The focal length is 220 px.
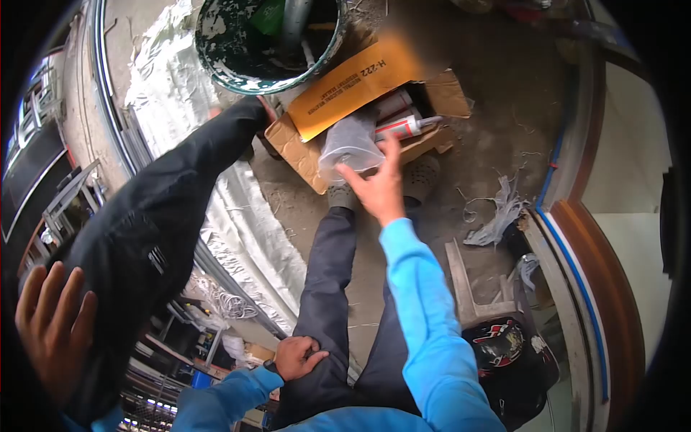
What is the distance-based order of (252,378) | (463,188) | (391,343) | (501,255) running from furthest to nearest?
(501,255) → (463,188) → (391,343) → (252,378)

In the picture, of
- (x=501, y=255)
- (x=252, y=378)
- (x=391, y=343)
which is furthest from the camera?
(x=501, y=255)

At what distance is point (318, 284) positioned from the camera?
0.570 metres

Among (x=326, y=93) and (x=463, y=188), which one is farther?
(x=463, y=188)

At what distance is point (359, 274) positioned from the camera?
55.94 inches

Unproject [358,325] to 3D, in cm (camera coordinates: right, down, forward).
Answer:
(14.2, 83.0, 164.2)

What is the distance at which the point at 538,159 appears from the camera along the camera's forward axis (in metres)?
0.595

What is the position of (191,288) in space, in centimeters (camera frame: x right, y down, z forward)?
(-149.2, 66.7, 177.6)

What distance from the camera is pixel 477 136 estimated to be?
2.030ft

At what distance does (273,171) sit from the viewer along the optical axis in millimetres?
850

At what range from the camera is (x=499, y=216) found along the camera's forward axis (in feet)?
2.504

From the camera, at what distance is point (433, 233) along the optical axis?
3.024ft

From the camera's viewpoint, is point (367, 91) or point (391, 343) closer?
point (367, 91)

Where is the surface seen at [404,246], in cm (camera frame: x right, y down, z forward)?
(10.3, 3.9, 34.6)

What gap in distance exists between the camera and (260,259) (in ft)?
3.687

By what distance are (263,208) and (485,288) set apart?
1.342 m

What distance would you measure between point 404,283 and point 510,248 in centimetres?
69.5

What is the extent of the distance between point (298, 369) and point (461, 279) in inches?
27.67

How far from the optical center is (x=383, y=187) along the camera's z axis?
14.66 inches

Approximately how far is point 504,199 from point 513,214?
8.5 cm

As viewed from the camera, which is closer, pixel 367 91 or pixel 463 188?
pixel 367 91

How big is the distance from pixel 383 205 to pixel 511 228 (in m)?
0.693

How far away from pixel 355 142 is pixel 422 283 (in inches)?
10.52
